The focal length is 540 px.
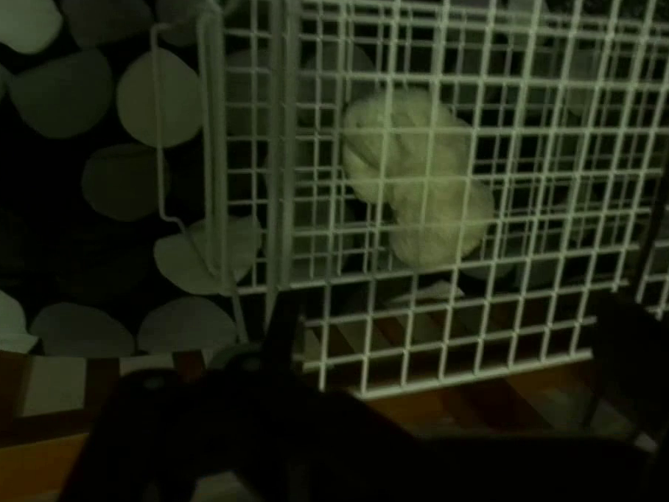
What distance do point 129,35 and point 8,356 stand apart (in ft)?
1.29

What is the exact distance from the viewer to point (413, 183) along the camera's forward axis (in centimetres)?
45.1

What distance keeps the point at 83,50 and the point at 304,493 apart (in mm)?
521

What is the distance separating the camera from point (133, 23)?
0.51m

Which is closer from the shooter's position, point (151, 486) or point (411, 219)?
point (151, 486)

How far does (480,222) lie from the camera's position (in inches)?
18.10

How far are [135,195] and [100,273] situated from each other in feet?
0.30

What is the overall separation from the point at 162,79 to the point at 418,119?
0.846ft

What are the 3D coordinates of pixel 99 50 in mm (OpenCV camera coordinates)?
(-218, -187, 510)

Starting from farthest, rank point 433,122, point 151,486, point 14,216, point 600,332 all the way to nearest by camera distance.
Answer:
point 14,216 > point 433,122 > point 600,332 > point 151,486

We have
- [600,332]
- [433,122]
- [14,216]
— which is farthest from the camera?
[14,216]

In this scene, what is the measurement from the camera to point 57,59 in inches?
20.05

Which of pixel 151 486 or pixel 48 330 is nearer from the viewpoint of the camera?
pixel 151 486

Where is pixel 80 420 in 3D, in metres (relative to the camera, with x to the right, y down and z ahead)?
(-0.244, 0.163, 0.525)

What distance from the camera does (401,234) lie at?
1.562ft

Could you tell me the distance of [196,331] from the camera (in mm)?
612

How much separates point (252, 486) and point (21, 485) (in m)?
0.49

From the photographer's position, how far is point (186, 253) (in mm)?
586

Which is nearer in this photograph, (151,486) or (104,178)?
(151,486)

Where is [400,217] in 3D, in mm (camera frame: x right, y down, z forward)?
(57, -29, 465)

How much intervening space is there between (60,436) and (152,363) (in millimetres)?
141

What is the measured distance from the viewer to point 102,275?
580mm

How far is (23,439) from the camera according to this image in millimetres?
492
